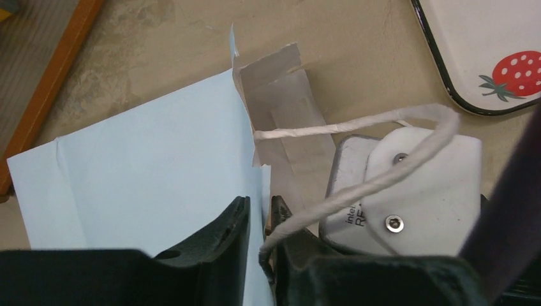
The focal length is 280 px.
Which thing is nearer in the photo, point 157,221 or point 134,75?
point 157,221

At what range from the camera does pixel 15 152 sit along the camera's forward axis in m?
0.34

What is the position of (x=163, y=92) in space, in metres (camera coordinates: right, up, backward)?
(-0.134, 0.077, -0.329)

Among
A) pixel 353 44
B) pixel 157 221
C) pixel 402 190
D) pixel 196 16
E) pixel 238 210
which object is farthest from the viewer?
pixel 196 16

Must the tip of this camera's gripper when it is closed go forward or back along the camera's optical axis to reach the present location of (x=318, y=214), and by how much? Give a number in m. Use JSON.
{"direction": "back", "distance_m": 0.064}

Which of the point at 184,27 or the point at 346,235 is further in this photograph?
the point at 184,27

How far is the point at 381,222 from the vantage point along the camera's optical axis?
0.08 metres

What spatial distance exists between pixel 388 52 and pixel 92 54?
0.36m

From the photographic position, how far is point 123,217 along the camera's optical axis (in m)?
0.21

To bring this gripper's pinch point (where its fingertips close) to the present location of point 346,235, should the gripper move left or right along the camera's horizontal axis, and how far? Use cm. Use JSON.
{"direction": "right", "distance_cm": 2.9}

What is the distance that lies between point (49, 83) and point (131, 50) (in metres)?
0.11

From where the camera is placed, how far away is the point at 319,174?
0.995 feet

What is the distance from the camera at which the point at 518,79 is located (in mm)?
269

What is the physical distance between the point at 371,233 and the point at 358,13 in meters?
0.28

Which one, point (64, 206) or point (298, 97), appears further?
point (298, 97)

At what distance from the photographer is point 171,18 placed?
1.071ft

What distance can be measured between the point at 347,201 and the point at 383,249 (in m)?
0.02

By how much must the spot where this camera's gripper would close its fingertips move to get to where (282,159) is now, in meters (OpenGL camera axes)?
(0.016, 0.020, -0.161)

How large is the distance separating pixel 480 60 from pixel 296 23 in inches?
7.57

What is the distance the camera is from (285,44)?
30.7 cm

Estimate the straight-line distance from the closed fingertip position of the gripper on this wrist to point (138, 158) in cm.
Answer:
11.6

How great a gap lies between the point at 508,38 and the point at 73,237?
439 millimetres

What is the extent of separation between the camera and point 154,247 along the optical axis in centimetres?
20.4

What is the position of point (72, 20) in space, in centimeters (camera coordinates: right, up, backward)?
(-23.8, 16.0, -32.1)

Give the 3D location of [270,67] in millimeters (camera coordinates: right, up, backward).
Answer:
(-5, 99, -310)

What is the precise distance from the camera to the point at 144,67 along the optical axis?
332 mm

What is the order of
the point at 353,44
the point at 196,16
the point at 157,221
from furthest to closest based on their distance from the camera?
the point at 196,16 > the point at 353,44 > the point at 157,221
